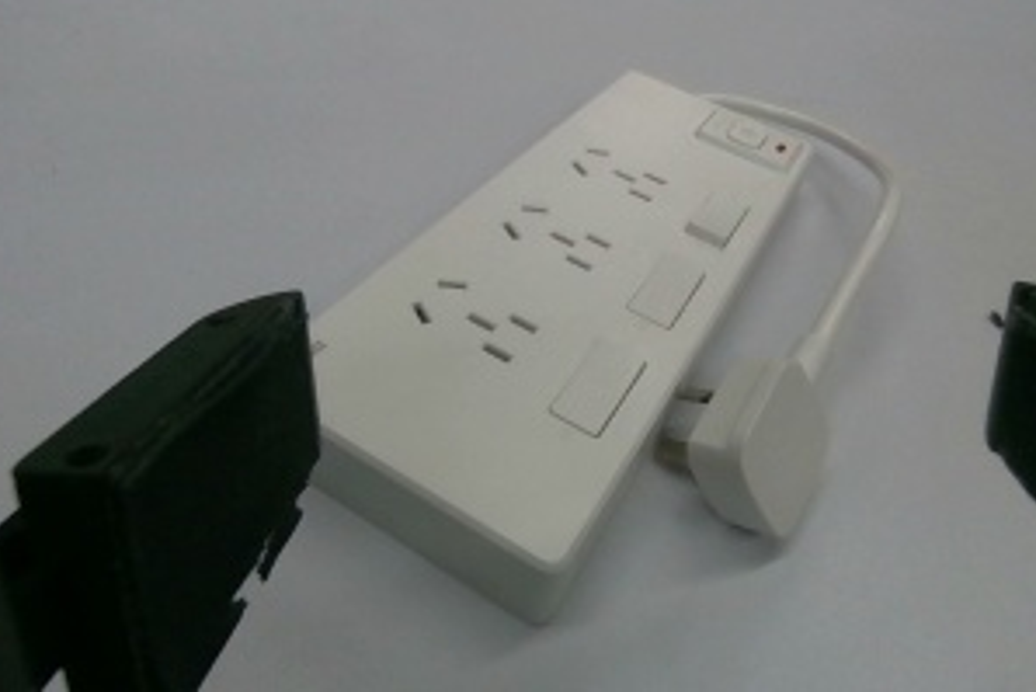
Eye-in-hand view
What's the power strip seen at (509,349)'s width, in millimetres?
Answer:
83 millimetres
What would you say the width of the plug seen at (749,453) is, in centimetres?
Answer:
3.8 centimetres
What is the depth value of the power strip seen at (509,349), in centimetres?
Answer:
19.4 centimetres
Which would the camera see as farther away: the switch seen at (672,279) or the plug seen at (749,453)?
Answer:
The switch
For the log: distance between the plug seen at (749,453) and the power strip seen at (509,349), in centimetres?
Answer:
6.4 centimetres
